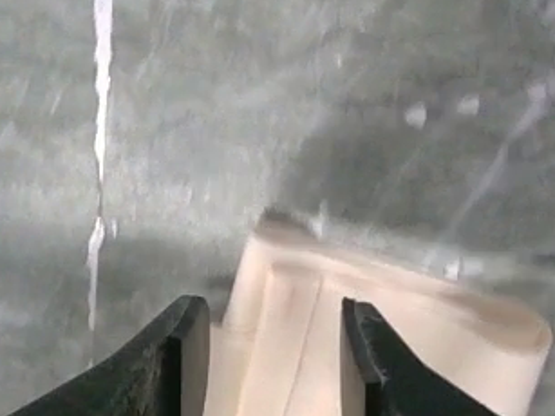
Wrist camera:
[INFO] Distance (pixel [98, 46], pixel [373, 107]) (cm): 6.2
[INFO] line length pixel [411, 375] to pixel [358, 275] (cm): 7.4
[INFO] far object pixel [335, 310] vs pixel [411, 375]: pixel [335, 310]
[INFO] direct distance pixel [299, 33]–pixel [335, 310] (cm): 6.2
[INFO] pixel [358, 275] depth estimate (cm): 17.5
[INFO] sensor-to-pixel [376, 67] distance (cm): 15.9
